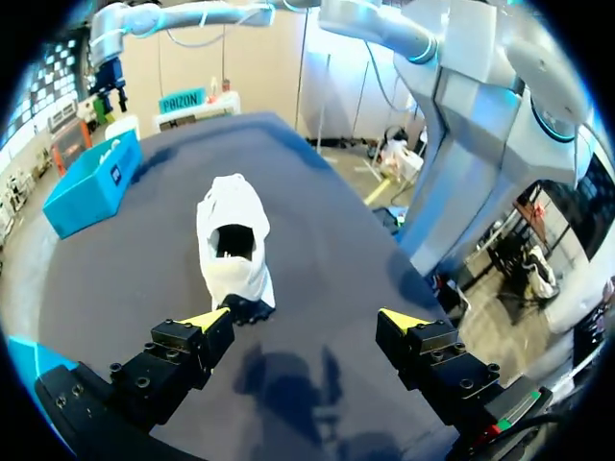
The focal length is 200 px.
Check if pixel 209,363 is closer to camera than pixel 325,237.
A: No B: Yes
B: Yes

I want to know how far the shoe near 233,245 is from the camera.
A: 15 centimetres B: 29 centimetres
B: 29 centimetres

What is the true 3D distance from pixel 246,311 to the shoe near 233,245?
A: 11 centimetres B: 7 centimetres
A: 11 centimetres

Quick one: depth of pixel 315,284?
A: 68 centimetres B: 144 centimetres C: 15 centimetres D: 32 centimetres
D: 32 centimetres

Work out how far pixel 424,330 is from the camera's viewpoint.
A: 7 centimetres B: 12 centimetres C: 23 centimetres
A: 7 centimetres

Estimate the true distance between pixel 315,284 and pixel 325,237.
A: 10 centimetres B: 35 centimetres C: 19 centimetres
A: 10 centimetres

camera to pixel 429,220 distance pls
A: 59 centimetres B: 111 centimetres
A: 59 centimetres

